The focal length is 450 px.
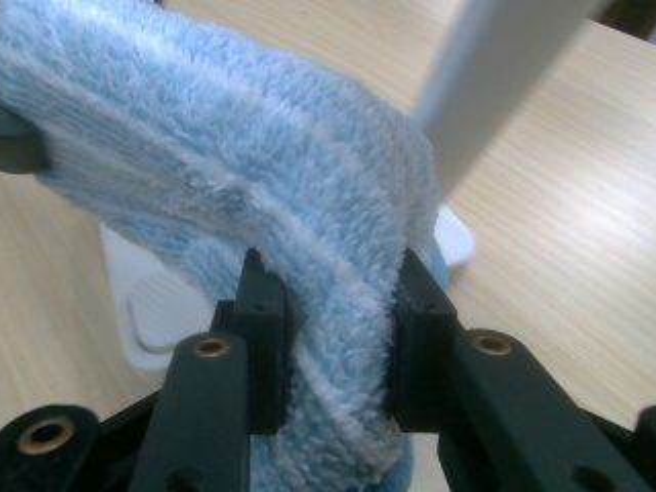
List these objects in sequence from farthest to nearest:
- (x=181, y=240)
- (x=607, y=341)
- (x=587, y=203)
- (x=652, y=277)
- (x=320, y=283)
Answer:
(x=587, y=203) > (x=652, y=277) > (x=607, y=341) > (x=181, y=240) > (x=320, y=283)

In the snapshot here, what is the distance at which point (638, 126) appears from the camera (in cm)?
33.0

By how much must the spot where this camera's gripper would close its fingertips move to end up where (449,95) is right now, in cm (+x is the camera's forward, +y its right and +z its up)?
(1.7, 3.6, 4.9)

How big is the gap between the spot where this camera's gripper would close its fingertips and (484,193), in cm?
18.9

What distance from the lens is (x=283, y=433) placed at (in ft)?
0.279

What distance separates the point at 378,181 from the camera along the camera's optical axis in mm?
84

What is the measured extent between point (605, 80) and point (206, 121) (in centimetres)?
38.4

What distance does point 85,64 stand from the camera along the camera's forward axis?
0.094 m

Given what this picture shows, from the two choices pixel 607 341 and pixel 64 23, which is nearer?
pixel 64 23

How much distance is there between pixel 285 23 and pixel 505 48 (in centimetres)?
32.0

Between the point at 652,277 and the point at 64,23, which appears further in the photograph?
the point at 652,277

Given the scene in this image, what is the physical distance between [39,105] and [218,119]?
0.062 metres

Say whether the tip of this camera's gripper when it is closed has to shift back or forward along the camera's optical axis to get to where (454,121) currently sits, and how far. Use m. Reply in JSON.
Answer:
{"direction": "forward", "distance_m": 0.026}

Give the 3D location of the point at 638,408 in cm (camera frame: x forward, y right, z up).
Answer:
(19.8, 12.9, -6.8)

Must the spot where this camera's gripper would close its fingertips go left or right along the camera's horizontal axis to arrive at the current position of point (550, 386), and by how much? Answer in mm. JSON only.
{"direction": "right", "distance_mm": 33}

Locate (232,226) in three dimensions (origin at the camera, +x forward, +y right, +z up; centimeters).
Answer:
(9.4, -2.1, 0.4)

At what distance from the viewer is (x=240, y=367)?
0.064 m

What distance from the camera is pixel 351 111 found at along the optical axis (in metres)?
0.082

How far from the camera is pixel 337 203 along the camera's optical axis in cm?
8.3

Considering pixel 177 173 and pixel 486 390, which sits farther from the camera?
pixel 177 173

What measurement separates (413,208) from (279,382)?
4.4 centimetres

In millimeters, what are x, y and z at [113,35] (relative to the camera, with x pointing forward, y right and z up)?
(86, -43, 42)

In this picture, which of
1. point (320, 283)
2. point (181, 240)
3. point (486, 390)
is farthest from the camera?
point (181, 240)

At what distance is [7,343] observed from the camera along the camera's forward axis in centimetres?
18.6

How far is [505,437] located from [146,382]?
0.162 metres

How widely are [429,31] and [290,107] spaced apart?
1.208 ft

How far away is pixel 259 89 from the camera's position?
8.1cm
